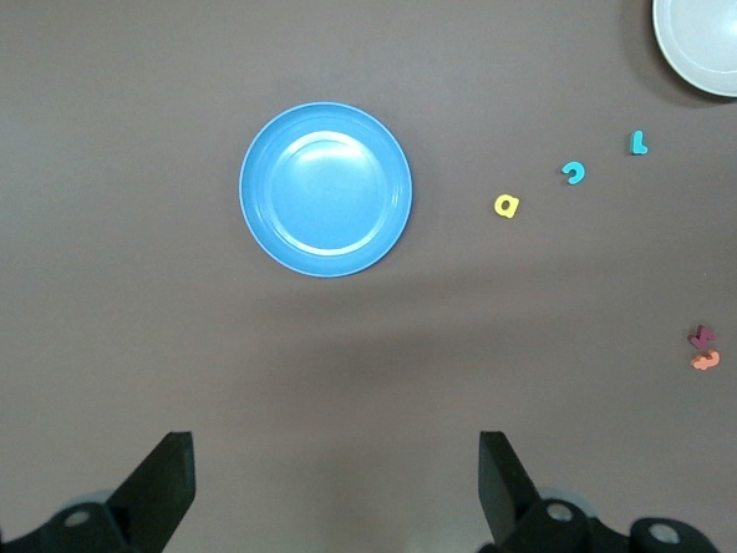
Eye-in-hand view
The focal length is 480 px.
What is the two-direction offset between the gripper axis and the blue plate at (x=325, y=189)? Left by 4.1 cm and up by 10.8 cm.
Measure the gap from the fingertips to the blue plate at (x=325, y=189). 42.7 cm.
